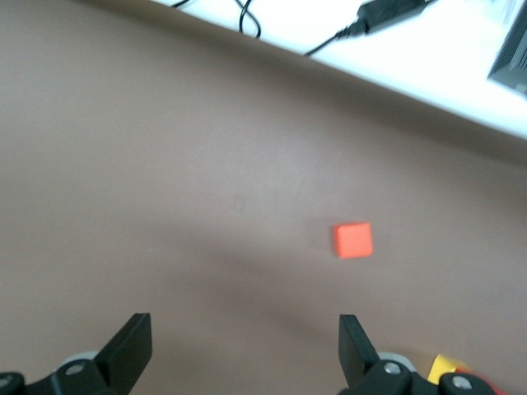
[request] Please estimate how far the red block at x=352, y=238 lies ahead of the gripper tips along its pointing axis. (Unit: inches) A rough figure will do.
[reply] 14
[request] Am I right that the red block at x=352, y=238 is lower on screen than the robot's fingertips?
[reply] no
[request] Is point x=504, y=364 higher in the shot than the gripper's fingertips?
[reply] no
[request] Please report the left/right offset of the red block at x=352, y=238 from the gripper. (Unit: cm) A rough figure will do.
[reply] right: 15
